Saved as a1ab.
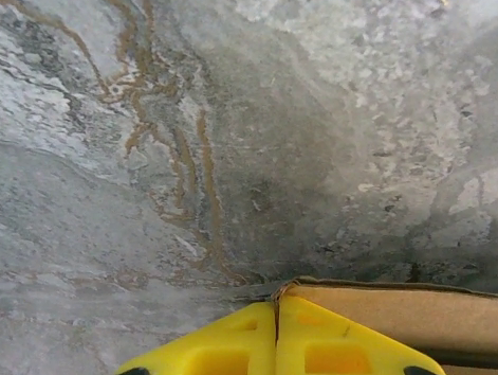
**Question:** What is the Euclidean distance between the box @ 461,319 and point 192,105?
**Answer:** ~10.2 cm

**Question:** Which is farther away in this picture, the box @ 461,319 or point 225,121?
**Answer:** the box @ 461,319

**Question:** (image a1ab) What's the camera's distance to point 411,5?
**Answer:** ~6.2 cm

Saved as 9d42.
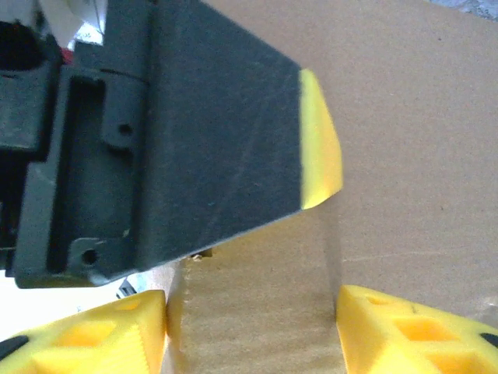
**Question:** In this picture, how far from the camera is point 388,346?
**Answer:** ~6.2 cm

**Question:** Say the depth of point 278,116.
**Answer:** ~7.1 cm

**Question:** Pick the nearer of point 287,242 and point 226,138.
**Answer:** point 226,138

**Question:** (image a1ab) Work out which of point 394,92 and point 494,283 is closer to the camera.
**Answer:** point 394,92

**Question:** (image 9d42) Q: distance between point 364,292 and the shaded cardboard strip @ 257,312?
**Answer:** ~3.1 cm

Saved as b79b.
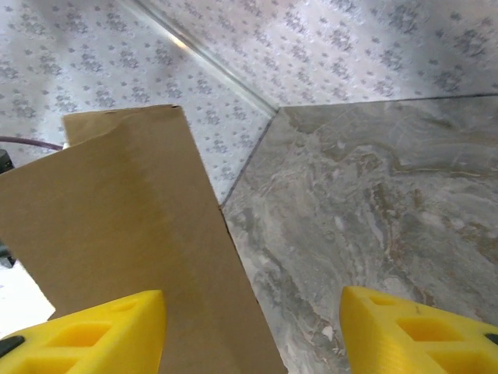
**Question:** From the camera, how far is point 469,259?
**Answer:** ~35.2 cm

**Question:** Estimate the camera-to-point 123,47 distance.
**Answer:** ~74.8 cm

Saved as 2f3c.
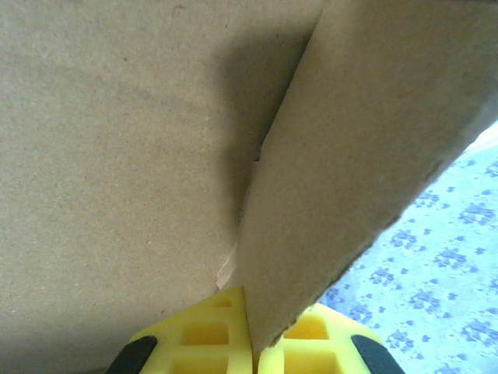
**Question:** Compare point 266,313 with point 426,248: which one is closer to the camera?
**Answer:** point 266,313

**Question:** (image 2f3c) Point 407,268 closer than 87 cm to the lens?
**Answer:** yep

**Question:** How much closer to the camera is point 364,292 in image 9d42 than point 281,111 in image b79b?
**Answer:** 82.3 cm

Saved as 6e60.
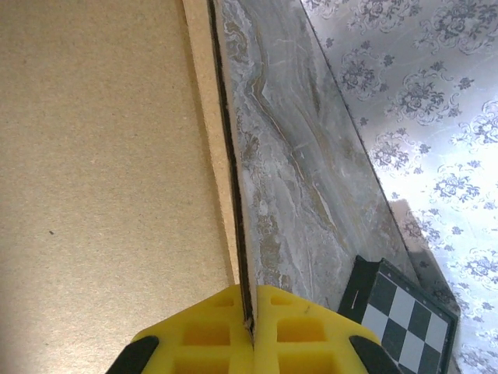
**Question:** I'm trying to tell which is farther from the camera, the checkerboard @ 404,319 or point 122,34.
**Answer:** the checkerboard @ 404,319

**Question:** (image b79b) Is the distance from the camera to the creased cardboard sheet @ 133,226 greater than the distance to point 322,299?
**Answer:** nope

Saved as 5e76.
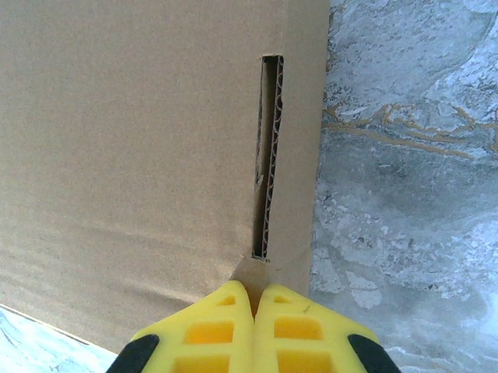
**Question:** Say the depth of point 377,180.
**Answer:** ~12.4 cm

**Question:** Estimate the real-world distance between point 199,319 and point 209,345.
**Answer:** ~1.2 cm

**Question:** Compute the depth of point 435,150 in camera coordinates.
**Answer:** ~11.5 cm

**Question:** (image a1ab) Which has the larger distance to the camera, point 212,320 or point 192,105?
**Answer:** point 212,320

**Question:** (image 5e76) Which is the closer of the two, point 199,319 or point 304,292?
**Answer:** point 199,319

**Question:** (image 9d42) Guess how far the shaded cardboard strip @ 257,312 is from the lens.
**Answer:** ~8.9 cm

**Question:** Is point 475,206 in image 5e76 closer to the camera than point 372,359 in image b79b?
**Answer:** nope

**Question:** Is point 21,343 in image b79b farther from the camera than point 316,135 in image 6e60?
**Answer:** nope

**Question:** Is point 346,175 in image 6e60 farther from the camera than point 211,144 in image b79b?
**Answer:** nope

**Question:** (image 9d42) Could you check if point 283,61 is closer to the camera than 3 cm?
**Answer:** nope

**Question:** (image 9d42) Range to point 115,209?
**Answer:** ~6.3 cm

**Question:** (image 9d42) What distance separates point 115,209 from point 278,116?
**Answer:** ~4.2 cm

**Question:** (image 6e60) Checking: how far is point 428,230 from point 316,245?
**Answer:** ~17.3 cm

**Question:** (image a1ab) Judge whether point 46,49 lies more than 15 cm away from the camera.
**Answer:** nope

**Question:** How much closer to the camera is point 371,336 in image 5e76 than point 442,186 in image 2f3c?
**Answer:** 49.4 cm

